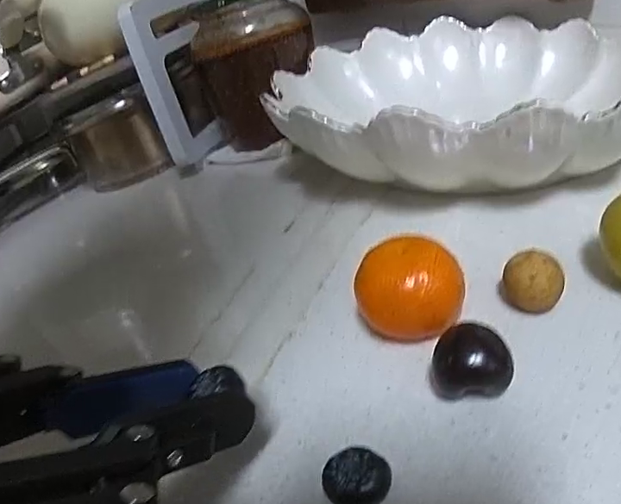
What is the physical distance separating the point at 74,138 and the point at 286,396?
0.41 metres

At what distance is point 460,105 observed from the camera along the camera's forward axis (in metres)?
0.42

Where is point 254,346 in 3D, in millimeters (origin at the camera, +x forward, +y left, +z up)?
(245, 27, -43)

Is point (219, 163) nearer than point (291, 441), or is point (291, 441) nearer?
point (291, 441)

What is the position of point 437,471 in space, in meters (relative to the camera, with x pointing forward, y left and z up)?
(0.161, -0.041, -0.072)

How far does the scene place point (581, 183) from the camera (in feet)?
0.95

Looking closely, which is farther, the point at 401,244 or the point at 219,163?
the point at 219,163

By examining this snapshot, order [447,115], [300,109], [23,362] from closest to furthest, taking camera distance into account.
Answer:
1. [300,109]
2. [23,362]
3. [447,115]

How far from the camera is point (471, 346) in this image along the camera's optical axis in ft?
0.58

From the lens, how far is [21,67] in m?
0.51

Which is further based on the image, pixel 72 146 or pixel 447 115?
pixel 72 146

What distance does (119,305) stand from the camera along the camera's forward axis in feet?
1.06

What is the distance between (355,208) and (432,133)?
93mm

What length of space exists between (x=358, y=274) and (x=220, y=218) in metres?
0.18

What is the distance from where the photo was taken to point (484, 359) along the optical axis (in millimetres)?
172

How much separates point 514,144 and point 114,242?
1.015 feet

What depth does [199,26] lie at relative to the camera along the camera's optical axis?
1.400 ft

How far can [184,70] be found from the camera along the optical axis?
1.492 ft

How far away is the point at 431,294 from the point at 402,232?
0.10 metres

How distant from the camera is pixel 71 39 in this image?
45.6 cm

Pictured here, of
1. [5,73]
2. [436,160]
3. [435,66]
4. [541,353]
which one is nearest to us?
[541,353]

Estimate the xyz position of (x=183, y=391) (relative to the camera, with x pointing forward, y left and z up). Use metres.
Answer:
(0.176, 0.045, -0.046)

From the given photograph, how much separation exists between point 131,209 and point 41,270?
0.10 metres
